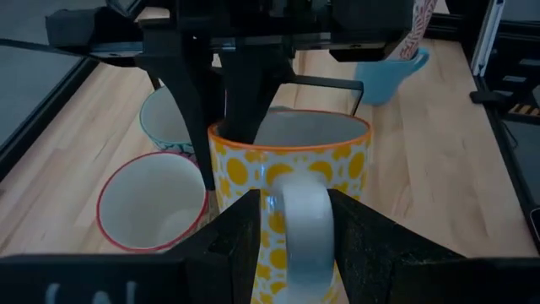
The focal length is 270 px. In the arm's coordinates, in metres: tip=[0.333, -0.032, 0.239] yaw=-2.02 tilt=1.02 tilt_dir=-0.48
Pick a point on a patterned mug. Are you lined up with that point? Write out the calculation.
Patterned mug: at (305, 159)
Spot straight below the gripper: (297, 202)
Error right in the picture: about 0.002 m
Error up in the picture: about 0.013 m
Picture right, in the arm's axes = (cos(yaw), sin(yaw)) = (cos(-2.02), sin(-2.02)) = (-0.434, -0.901)
Picture up, in the arm's axes = (-sin(yaw), cos(yaw)) = (0.901, -0.434)
Move = error right * picture right + error up * picture up = 0.002 * (-0.434, -0.901) + 0.013 * (0.901, -0.434) = (0.011, -0.007) m
Target = tip + move = (0.333, -0.032) + (0.011, -0.007) = (0.344, -0.039) m
Distance to move = sqrt(0.011^2 + (-0.007)^2) = 0.013 m
Lined up (within 0.02 m)? 0.013 < 0.02, so yes
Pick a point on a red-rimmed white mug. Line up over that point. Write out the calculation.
Red-rimmed white mug: at (153, 202)
Spot straight below the gripper: (297, 202)
Error right in the picture: about -0.120 m
Error up in the picture: about 0.076 m
Picture right, in the arm's axes = (cos(yaw), sin(yaw)) = (cos(-2.02), sin(-2.02)) = (-0.434, -0.901)
Picture up, in the arm's axes = (-sin(yaw), cos(yaw)) = (0.901, -0.434)
Move = error right * picture right + error up * picture up = -0.120 * (-0.434, -0.901) + 0.076 * (0.901, -0.434) = (0.121, 0.075) m
Target = tip + move = (0.333, -0.032) + (0.121, 0.075) = (0.454, 0.043) m
Distance to move = sqrt(0.121^2 + 0.075^2) = 0.142 m
Lined up already (within 0.02 m)? 0.142 >= 0.02, so no
